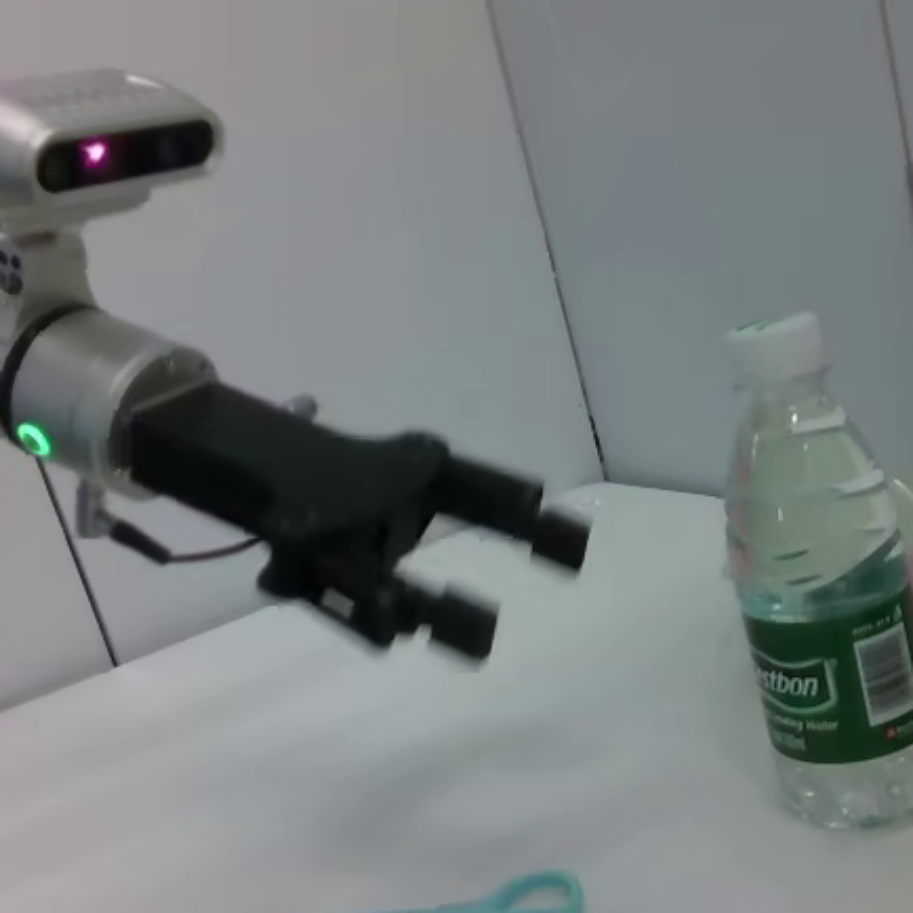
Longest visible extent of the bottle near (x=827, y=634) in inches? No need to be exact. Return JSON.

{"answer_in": 7}

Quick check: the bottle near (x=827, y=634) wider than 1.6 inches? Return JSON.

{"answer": true}

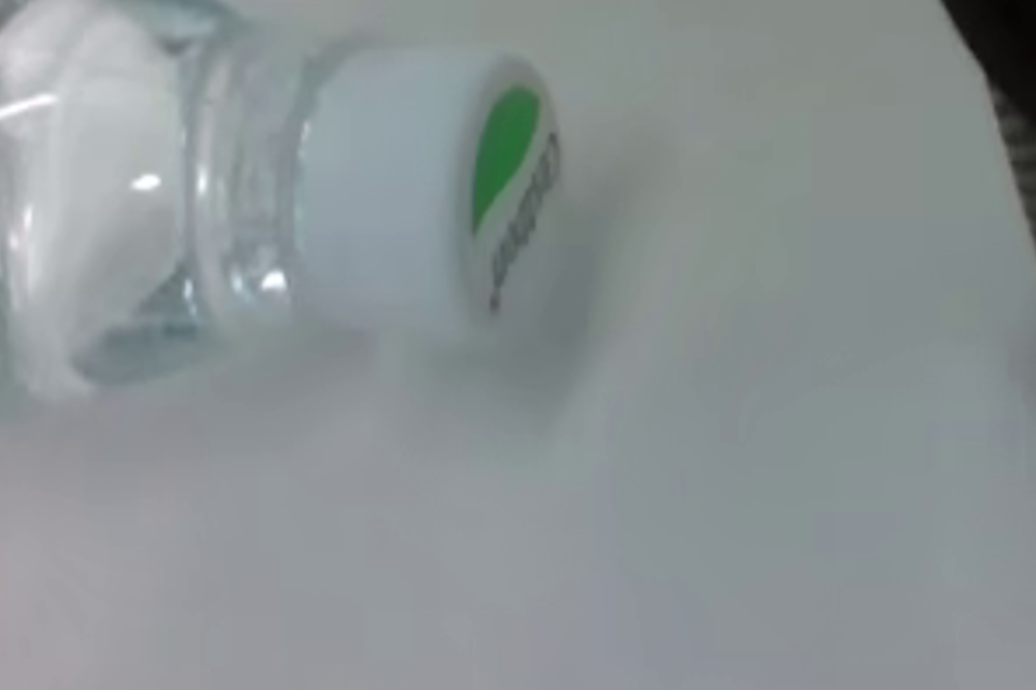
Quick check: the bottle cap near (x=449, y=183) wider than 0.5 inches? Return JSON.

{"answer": true}

